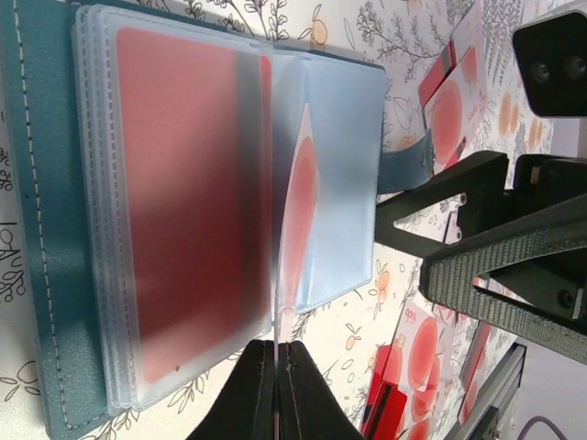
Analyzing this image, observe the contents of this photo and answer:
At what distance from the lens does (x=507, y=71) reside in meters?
0.369

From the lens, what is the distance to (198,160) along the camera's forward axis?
0.340 ft

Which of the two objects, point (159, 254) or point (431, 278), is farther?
point (431, 278)

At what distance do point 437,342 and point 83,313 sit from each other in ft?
0.965

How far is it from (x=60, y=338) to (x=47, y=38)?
0.066 metres

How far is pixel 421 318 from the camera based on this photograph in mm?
290

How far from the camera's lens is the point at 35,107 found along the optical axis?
0.078 m

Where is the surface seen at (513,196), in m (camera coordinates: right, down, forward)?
(0.111, -0.012, 0.207)

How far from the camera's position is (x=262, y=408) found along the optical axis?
67mm

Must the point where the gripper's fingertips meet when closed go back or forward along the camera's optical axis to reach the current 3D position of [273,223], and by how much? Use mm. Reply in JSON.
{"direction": "forward", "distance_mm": 38}

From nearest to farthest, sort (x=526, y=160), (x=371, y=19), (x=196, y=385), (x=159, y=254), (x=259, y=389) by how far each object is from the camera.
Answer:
(x=259, y=389) → (x=159, y=254) → (x=196, y=385) → (x=371, y=19) → (x=526, y=160)

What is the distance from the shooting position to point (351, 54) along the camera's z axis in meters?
0.174

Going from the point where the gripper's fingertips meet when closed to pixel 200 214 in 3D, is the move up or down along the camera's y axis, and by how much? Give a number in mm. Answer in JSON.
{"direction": "up", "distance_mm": 36}

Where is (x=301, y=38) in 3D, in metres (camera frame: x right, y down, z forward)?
(0.003, -0.068, 0.147)

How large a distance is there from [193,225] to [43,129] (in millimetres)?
42

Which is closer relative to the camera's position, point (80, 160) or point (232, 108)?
point (80, 160)

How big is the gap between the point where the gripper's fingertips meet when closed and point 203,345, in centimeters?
3.0

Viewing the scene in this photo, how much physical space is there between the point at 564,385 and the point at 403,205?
693 millimetres

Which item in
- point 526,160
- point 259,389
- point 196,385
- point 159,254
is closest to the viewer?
point 259,389

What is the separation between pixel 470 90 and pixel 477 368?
31.4 centimetres

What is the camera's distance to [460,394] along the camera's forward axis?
42.3 centimetres

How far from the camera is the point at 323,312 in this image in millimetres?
189

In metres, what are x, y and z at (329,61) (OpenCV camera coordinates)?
(0.013, -0.057, 0.144)

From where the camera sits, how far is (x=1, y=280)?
0.083 meters

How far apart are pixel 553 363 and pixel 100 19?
829 mm

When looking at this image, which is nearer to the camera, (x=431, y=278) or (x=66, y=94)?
(x=66, y=94)

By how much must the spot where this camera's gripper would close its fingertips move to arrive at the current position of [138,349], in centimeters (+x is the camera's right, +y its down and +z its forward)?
(-3.5, -0.1, 0.3)
